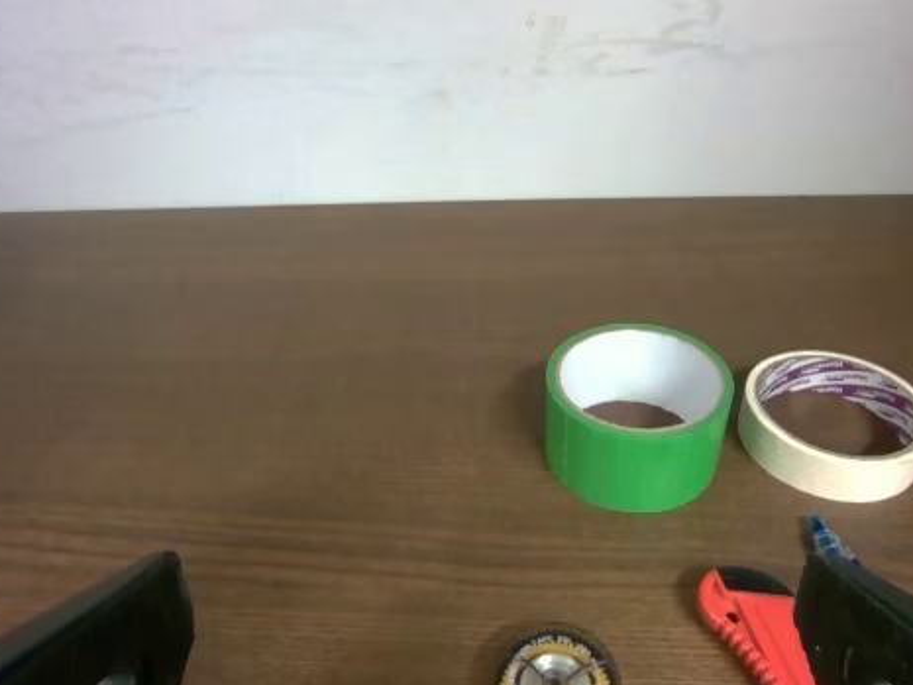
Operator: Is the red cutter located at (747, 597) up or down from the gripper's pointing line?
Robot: Down
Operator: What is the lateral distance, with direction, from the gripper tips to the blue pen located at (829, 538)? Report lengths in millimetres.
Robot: Right 145 mm
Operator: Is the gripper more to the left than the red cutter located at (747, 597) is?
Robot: Yes
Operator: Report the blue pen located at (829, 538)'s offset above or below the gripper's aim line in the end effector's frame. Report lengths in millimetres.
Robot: Down 120 mm
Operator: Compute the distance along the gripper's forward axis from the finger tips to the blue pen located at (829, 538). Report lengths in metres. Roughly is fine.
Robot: ~0.15 m
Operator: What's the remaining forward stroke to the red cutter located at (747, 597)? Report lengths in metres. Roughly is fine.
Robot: ~0.11 m
